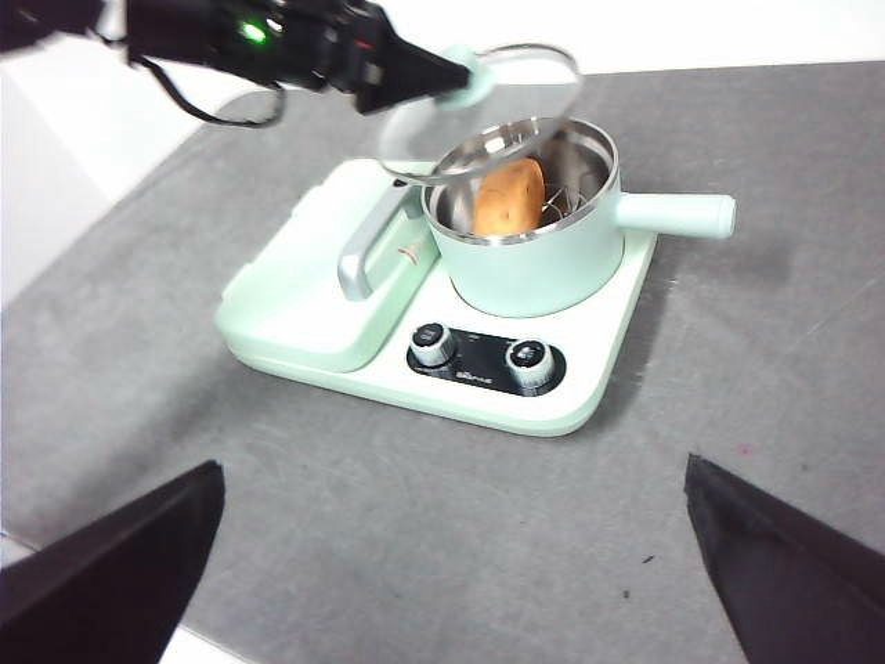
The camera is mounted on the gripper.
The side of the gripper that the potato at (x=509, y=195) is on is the right.
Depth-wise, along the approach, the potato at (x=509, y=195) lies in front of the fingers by 39.0 cm.
